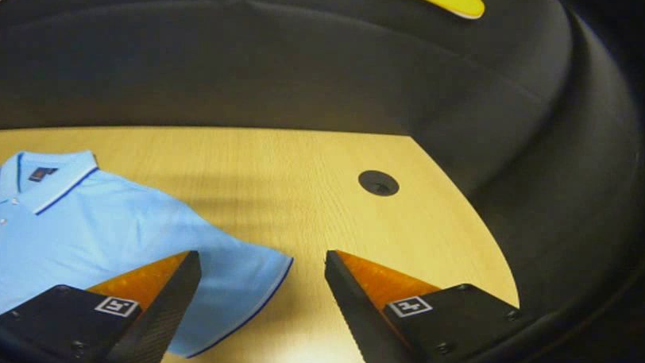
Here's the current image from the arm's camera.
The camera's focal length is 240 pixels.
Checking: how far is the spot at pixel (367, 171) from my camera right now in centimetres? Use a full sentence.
The photo places the spot at pixel (367, 171) at a depth of 31.9 cm.
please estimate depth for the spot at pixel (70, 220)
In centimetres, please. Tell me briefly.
The depth of the spot at pixel (70, 220) is 13.0 cm.
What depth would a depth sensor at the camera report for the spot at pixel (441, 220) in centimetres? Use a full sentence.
The camera is separated from the spot at pixel (441, 220) by 27.7 cm.
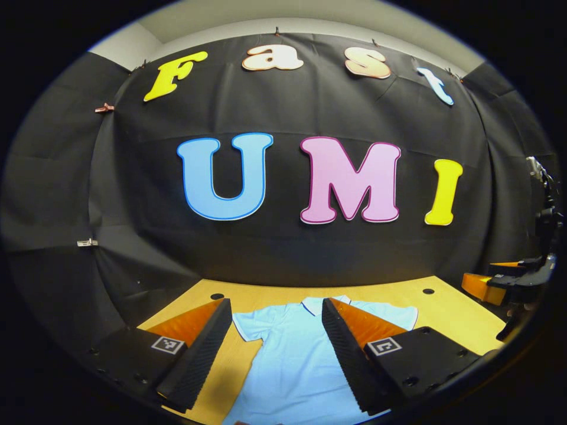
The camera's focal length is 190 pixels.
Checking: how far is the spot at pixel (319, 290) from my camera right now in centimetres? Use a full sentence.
The photo places the spot at pixel (319, 290) at a depth of 67.2 cm.
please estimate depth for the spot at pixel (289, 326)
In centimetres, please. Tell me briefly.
The depth of the spot at pixel (289, 326) is 45.1 cm.
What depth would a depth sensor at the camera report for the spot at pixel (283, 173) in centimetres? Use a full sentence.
The camera is separated from the spot at pixel (283, 173) by 58.6 cm.
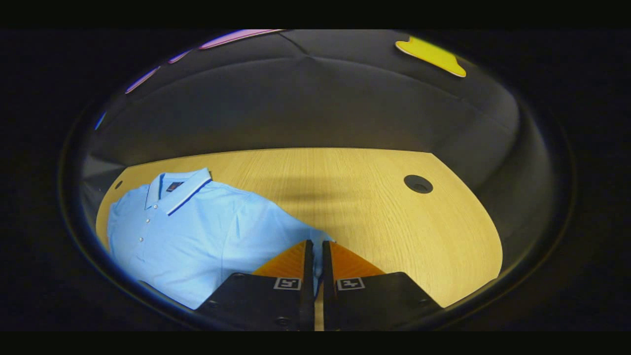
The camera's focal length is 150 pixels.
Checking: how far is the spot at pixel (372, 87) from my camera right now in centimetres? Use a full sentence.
The photo places the spot at pixel (372, 87) at a depth of 17.4 cm.
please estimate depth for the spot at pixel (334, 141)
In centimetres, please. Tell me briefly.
The depth of the spot at pixel (334, 141) is 29.8 cm.
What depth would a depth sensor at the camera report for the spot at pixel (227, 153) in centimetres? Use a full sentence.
The camera is separated from the spot at pixel (227, 153) by 29.8 cm.
